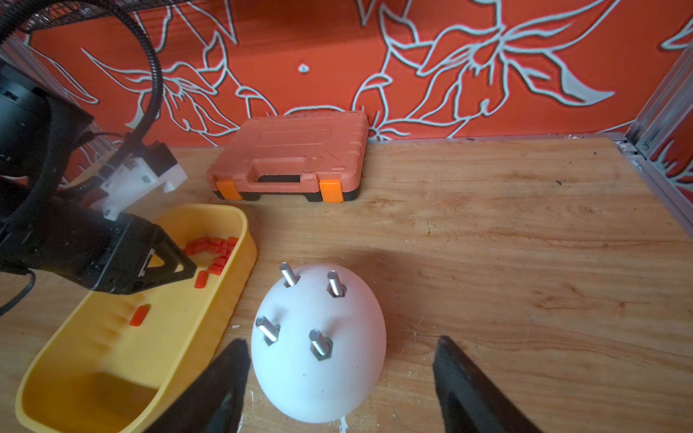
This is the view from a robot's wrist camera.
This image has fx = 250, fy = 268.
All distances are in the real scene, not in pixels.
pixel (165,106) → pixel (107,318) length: 46.6 cm
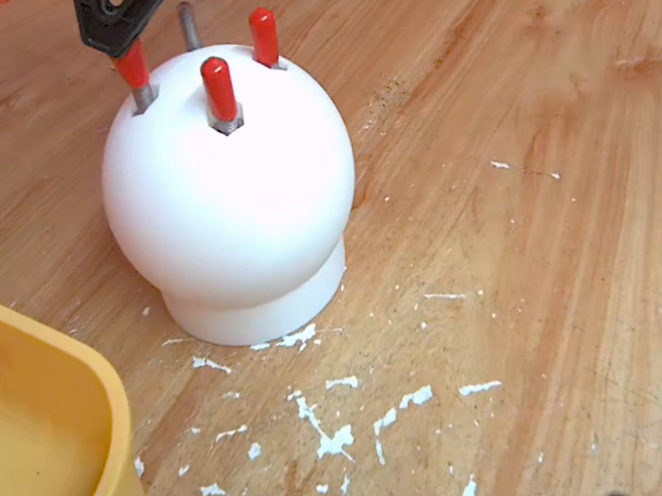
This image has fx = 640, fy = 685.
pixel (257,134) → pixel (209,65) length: 3.4 cm
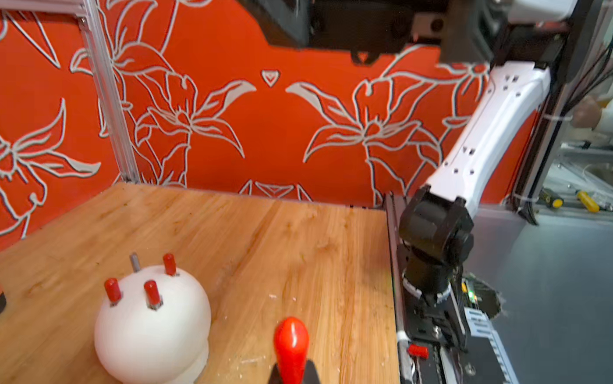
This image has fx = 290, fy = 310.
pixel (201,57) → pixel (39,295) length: 55.9 cm
